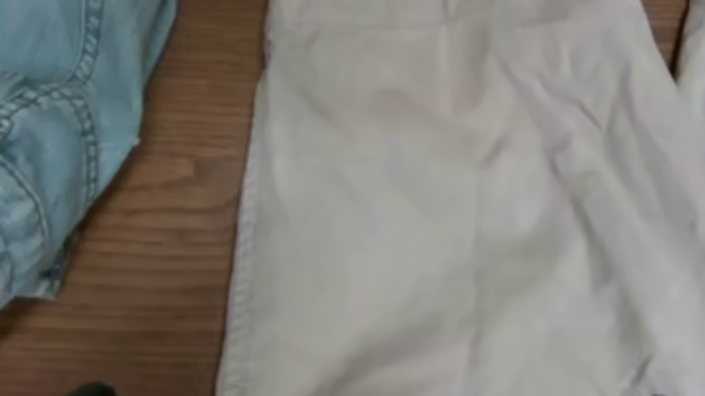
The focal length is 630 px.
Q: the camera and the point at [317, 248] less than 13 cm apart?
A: no
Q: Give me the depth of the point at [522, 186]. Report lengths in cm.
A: 31.9 cm from the camera.
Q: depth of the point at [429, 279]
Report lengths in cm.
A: It's roughly 30.6 cm from the lens.
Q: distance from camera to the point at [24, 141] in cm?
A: Estimated at 22.9 cm.
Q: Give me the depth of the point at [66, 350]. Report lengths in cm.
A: The point at [66, 350] sits about 28.9 cm away.
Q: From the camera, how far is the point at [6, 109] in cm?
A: I'd say 23.4 cm.
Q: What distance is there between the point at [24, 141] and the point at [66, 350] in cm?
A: I'd say 10.8 cm.
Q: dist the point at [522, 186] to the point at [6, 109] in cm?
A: 23.1 cm
